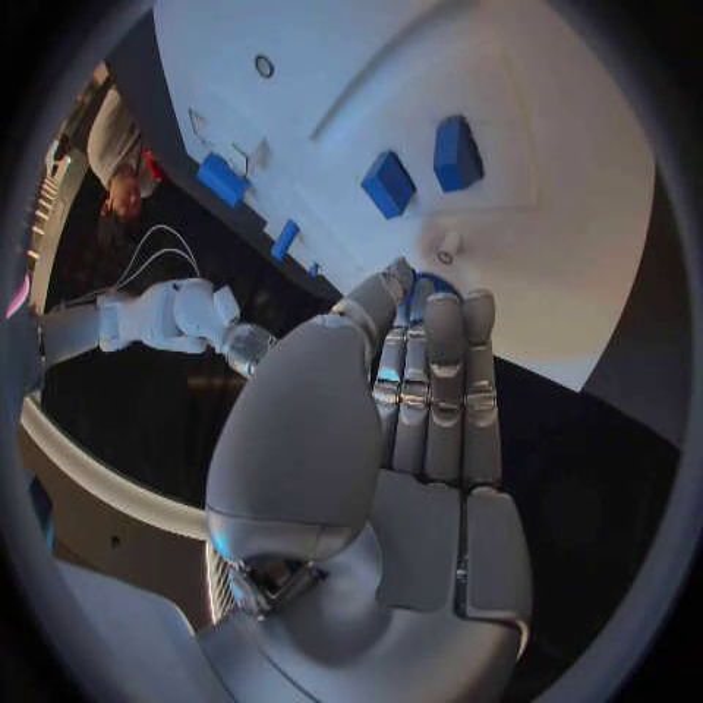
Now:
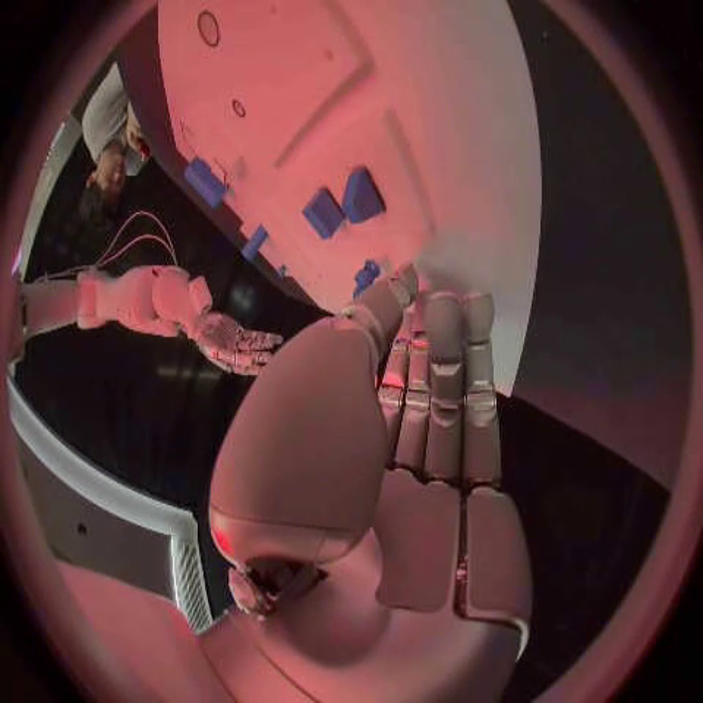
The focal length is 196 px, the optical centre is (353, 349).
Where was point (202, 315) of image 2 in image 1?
[230, 327]
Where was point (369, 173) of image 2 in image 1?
[467, 124]
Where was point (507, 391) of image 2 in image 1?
[576, 386]
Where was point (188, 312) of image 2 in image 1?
[214, 325]
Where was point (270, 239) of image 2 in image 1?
[301, 235]
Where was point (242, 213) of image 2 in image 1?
[265, 210]
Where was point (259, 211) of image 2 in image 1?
[289, 202]
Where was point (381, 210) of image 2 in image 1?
[478, 175]
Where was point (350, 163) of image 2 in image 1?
[437, 113]
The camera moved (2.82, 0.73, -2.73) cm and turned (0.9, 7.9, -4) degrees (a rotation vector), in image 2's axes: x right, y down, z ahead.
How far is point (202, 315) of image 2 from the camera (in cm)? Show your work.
In image 1: (230, 327)
Lens distortion: too large to triangulate
Estimated depth ≈ 26.8 cm
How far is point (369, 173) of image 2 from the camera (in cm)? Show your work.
In image 1: (467, 124)
Lens distortion: too large to triangulate
Estimated depth ≈ 7.7 cm
